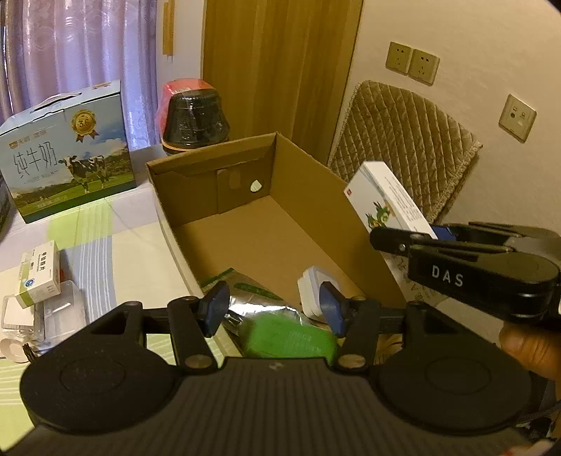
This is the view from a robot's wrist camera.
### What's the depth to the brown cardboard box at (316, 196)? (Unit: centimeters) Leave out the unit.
37.9

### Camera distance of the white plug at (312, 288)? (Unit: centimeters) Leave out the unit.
29.0

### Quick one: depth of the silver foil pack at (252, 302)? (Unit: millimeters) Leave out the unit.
274

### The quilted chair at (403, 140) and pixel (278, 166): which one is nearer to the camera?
pixel (278, 166)

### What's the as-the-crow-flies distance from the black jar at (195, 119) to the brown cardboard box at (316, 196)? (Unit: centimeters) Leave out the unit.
23.8

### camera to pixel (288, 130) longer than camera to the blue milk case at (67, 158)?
yes

